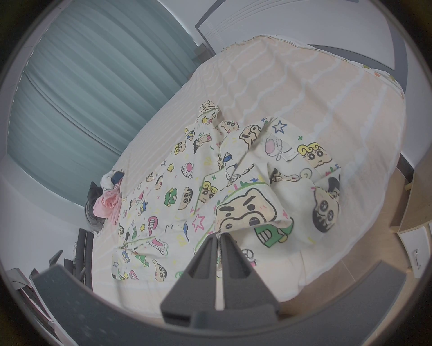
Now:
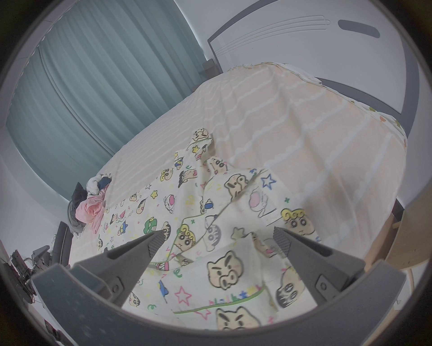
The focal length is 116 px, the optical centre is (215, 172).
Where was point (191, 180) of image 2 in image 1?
[206, 144]
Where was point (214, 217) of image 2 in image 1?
[234, 166]
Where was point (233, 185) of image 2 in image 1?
[248, 135]
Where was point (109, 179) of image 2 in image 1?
[122, 173]
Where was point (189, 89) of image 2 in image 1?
[184, 76]
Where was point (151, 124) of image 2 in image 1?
[154, 116]
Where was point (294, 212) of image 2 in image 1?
[309, 146]
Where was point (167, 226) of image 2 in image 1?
[188, 190]
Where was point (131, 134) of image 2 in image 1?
[136, 131]
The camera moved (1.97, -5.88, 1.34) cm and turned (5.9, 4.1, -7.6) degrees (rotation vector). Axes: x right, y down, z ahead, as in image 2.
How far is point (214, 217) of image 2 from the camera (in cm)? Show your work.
Same point in image 1: (234, 166)
Lens distortion: small
Corrected for the turn = (234, 166) rotated by (-5.9, -4.1, 7.6) degrees = (225, 180)
Disparity in y = 180 − 217 = -37 px
Pixels from centre = 180 − 172 = 8 px
Depth = (focal length × move down − pixels from centre × move ahead) ÷ disparity = (116 × (-5.88) − 8 × 1.34) ÷ (-37) = (-682.08 − 10.72) ÷ (-37) = -692.8 ÷ (-37) = 18.7 cm
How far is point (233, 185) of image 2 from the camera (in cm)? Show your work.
Same point in image 1: (248, 135)
Lens distortion: small
Corrected for the turn = (248, 135) rotated by (-5.9, -4.1, 7.6) degrees = (242, 152)
Disparity in y = 152 − 185 = -33 px
Pixels from centre = 152 − 172 = -20 px
Depth = (focal length × move down − pixels from centre × move ahead) ÷ disparity = (116 × (-5.88) − (-20) × 1.34) ÷ (-33) = (-682.08 − (-26.8)) ÷ (-33) = -655.28 ÷ (-33) = 19.9 cm
